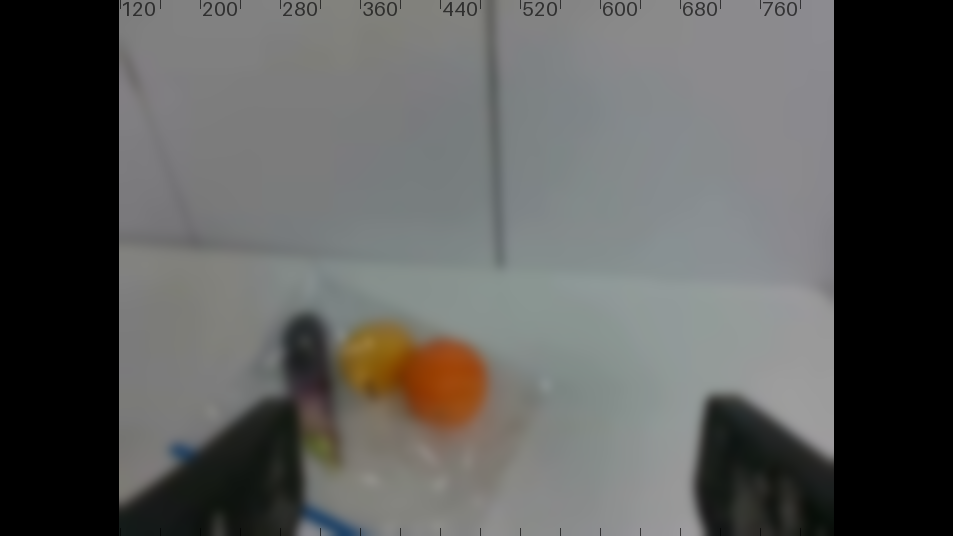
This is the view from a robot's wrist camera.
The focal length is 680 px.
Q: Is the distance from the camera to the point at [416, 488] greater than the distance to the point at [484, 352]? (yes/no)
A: no
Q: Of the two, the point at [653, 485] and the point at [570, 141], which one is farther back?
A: the point at [570, 141]
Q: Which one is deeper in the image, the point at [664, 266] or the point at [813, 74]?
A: the point at [664, 266]
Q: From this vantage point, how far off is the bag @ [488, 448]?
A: 23.9 inches
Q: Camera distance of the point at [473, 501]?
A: 22.4 inches
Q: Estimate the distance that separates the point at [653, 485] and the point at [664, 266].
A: 10.6 inches
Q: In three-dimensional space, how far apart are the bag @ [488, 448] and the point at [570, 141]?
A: 11.9 inches
